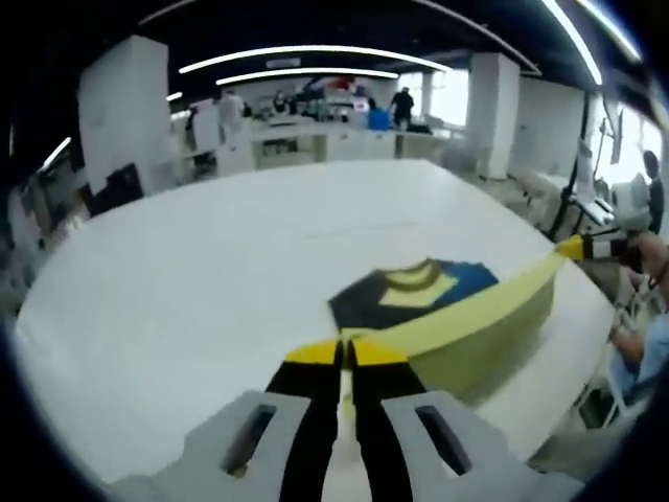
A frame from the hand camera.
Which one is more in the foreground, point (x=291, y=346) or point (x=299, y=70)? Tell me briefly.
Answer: Looks like point (x=291, y=346).
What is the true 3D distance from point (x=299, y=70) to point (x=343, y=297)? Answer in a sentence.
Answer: That's roughly 6.07 meters.
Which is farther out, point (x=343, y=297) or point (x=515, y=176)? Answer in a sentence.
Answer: Point (x=515, y=176) is further away.
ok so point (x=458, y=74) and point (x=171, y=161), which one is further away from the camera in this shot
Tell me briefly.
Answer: Farther: point (x=458, y=74)
